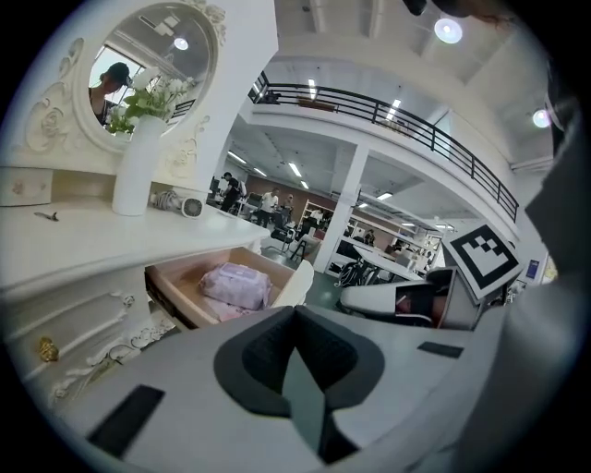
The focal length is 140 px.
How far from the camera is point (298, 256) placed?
109.72 inches

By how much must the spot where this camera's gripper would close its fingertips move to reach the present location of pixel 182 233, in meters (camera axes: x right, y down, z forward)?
(-0.257, -0.052, 0.154)

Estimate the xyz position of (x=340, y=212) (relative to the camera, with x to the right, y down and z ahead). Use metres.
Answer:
(0.781, -0.345, 2.227)

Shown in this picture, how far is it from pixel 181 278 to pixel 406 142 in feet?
10.360

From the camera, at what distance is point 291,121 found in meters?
2.272

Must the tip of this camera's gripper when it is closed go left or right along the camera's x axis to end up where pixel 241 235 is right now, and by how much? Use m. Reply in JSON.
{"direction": "left", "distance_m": 0.169}

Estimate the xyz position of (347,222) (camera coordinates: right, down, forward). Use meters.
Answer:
(0.928, -0.180, 2.274)

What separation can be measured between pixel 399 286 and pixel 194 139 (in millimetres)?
778

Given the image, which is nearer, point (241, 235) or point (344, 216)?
point (241, 235)

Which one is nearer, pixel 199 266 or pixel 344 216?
pixel 199 266

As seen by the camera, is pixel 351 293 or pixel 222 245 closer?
pixel 351 293

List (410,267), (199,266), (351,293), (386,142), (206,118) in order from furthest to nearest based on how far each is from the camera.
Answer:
(386,142) → (410,267) → (206,118) → (199,266) → (351,293)

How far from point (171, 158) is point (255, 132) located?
330.4cm

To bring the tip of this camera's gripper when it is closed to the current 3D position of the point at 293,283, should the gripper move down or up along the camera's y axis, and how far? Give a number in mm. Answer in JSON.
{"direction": "down", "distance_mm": 66}

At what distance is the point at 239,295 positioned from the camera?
290mm

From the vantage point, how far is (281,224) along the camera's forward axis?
345.5 cm

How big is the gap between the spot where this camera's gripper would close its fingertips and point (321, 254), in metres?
2.334

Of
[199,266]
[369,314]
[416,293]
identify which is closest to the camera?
[416,293]

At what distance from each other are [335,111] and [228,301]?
137.53 inches

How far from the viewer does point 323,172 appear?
4.234 m

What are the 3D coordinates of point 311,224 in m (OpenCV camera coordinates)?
(0.520, -0.220, 3.890)

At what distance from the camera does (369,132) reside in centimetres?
191.3

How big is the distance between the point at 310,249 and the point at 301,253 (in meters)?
0.199

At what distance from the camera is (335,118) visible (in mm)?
2010

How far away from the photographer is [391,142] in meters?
1.878

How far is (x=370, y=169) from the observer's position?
2.988 metres

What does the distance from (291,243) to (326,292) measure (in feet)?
6.629
